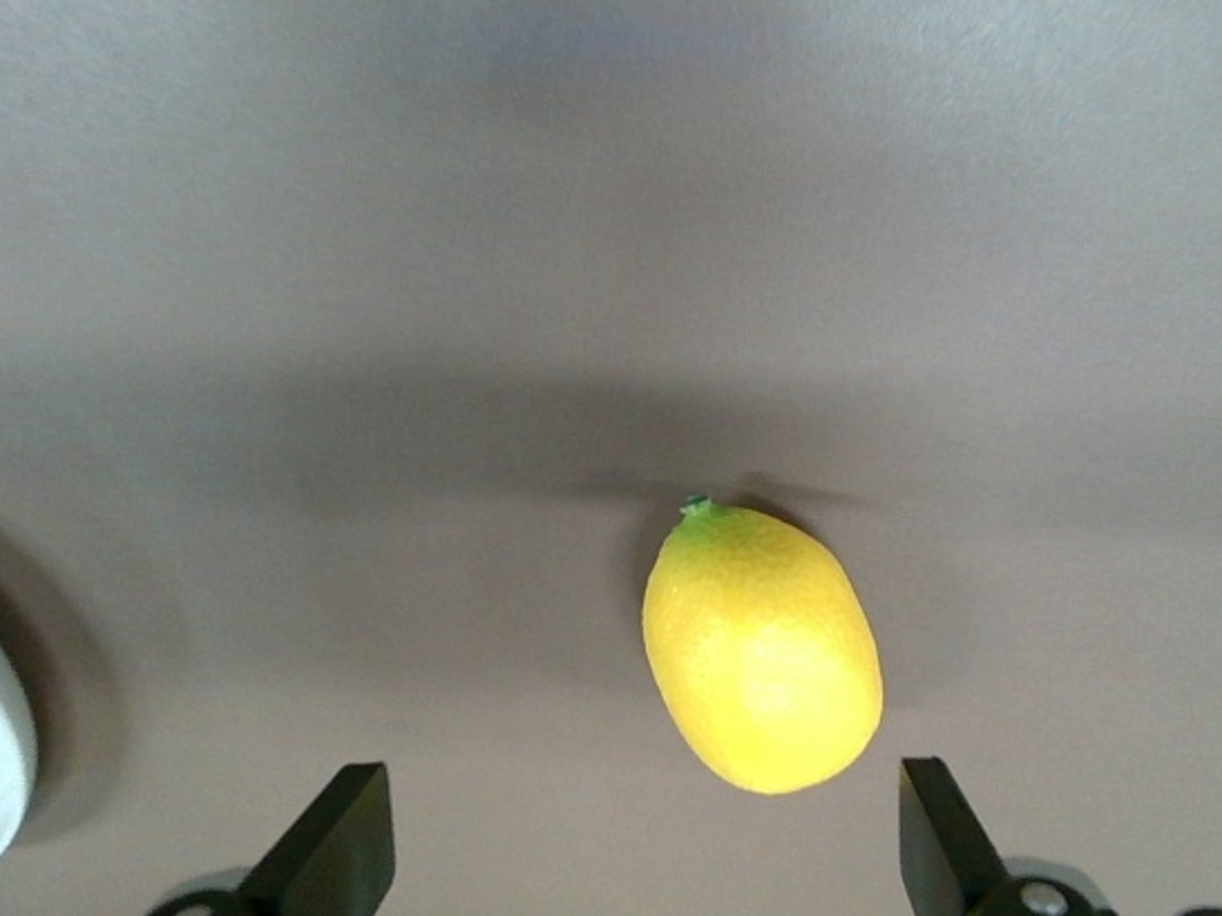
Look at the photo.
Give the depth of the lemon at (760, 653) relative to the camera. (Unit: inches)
Close to 8.5 inches.
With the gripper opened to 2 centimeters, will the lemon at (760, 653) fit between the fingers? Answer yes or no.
no
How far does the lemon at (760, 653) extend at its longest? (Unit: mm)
Around 83 millimeters long.
